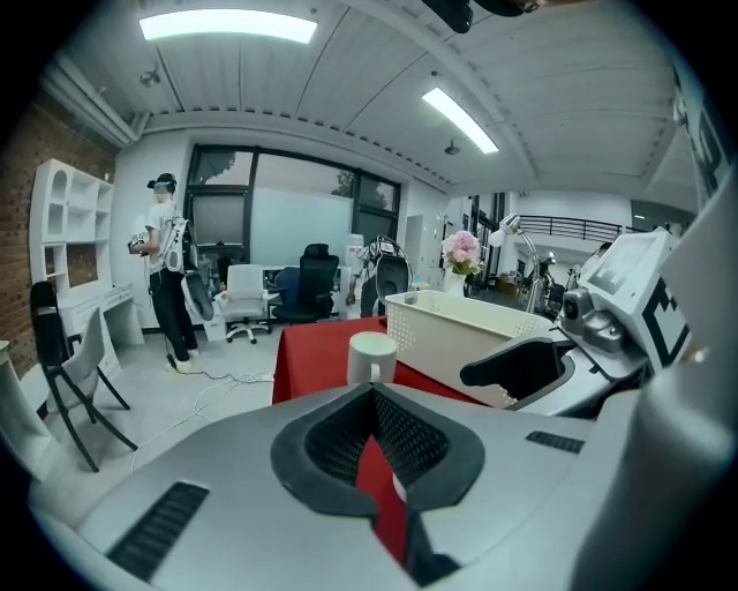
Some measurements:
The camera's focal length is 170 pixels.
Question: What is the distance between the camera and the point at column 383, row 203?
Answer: About 3.10 m from the camera.

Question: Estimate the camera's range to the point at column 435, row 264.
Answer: Looks like 3.15 m.

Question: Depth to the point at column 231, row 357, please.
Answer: Depth: 1.42 m.

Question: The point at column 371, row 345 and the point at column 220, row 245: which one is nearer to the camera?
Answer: That would be the point at column 371, row 345.

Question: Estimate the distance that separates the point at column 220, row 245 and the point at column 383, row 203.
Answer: Close to 2.82 m.

